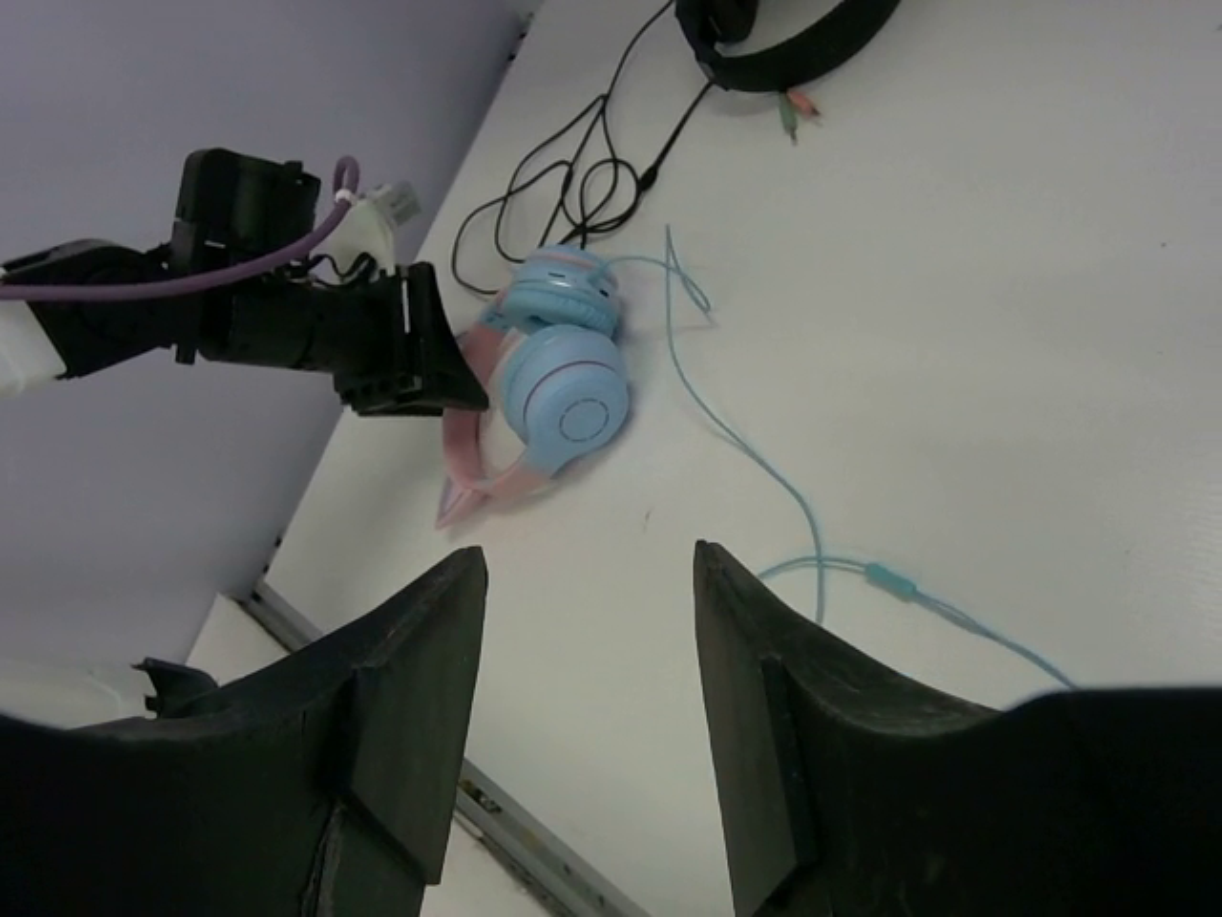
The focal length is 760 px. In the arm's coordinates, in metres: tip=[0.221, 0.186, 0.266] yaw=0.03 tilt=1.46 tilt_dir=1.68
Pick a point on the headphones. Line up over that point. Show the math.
Headphones: pixel (541, 348)
Where the gripper would land: (961, 748)
Error right in the picture ≈ -0.161 m
Error up in the picture ≈ 0.239 m
Picture right, in the arm's axes = (cos(yaw), sin(yaw)) = (cos(0.03), sin(0.03)) = (1.000, 0.030)
Picture up, in the arm's axes = (-sin(yaw), cos(yaw)) = (-0.030, 1.000)
Move = error right · picture right + error up · picture up = -0.161 · (1.000, 0.030) + 0.239 · (-0.030, 1.000) = (-0.168, 0.234) m
Goal = tip + move = (0.221, 0.186) + (-0.168, 0.234) = (0.053, 0.420) m
Length of the move = √((-0.168)² + 0.234²) = 0.288 m
Lined up already (within 0.02 m)? 0.288 ≥ 0.02, so no
